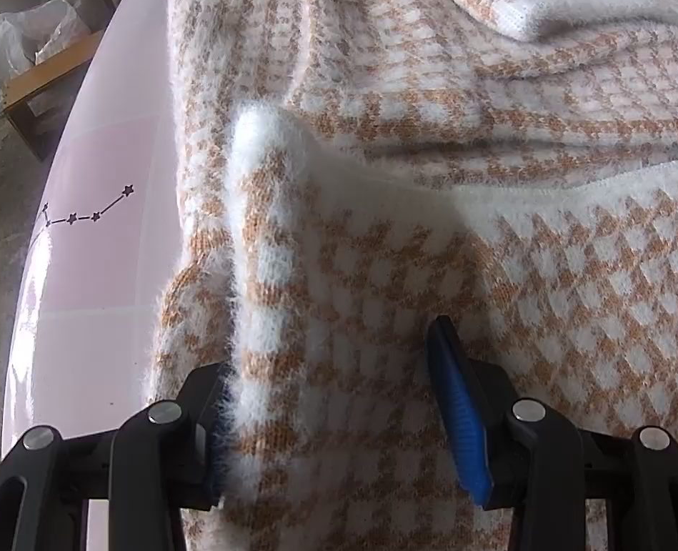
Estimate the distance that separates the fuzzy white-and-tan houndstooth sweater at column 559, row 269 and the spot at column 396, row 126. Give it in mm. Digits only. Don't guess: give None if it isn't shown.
68
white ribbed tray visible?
nope
